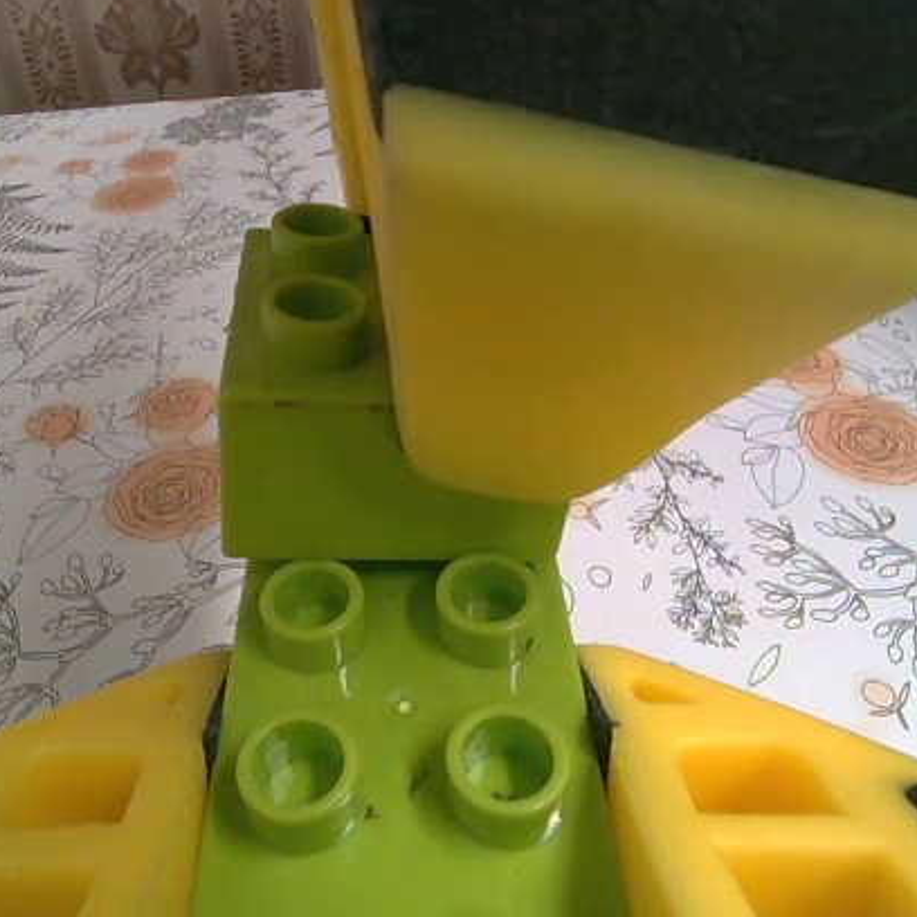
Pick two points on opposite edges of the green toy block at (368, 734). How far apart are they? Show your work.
True span ≈ 3.0 cm
Edges: (221, 734), (587, 734)
Span in the image = 587 − 221 = 366 px
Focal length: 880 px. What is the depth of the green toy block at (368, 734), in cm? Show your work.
Depth = focal length × true span ÷ span in the image = 880 × 3.0 ÷ 366 = 7.2 cm
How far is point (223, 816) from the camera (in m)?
0.066
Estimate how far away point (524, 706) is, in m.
0.073
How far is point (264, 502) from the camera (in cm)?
8.2
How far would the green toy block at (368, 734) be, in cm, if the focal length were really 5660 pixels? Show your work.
Depth = focal length × true span ÷ span in the image = 5660 × 3.0 ÷ 366 = 46.4 cm
